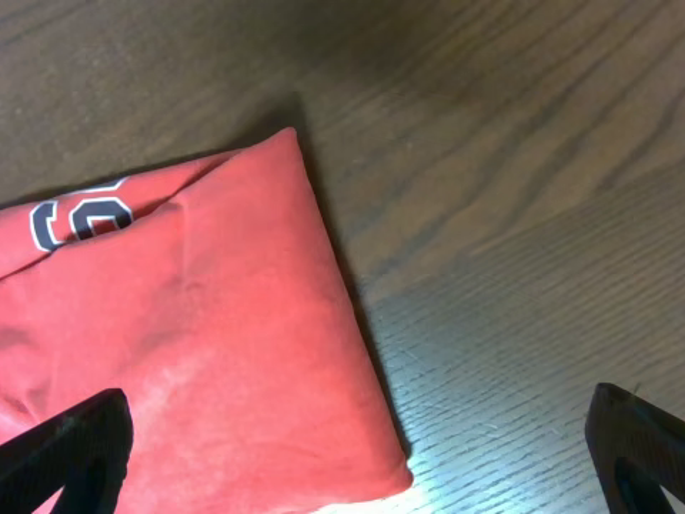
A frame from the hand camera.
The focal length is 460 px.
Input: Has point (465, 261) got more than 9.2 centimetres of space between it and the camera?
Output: Yes.
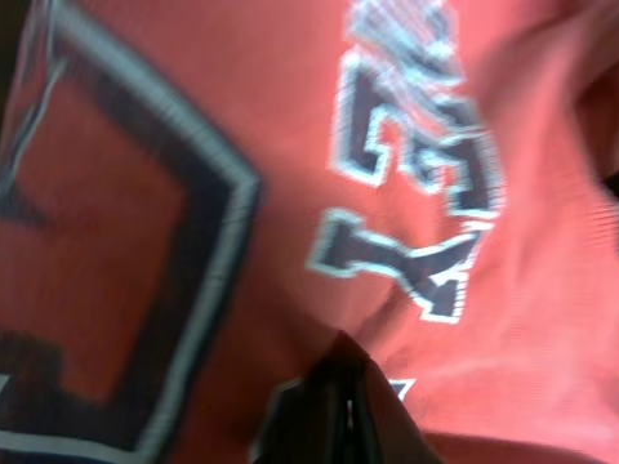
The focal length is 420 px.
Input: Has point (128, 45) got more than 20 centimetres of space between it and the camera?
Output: No.
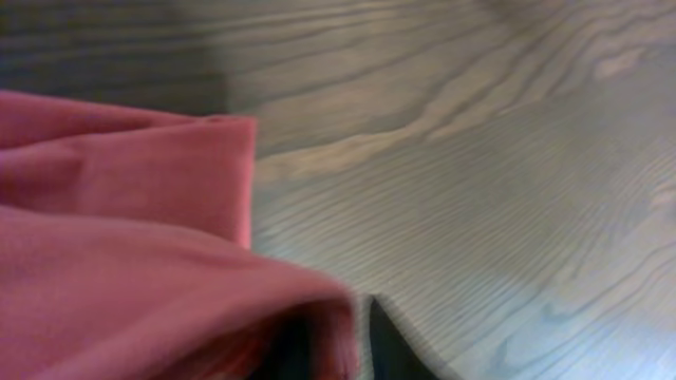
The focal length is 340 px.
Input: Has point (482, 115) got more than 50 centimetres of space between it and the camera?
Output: No.
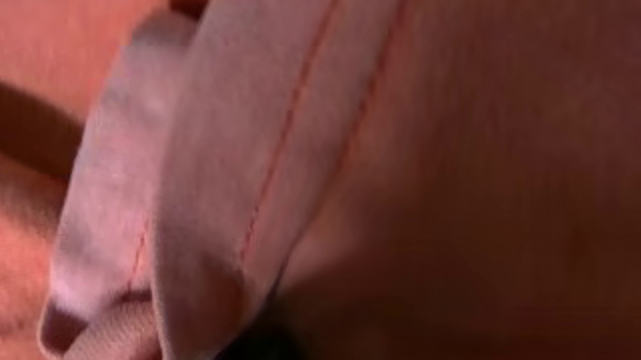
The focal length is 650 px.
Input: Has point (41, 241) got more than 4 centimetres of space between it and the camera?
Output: Yes.
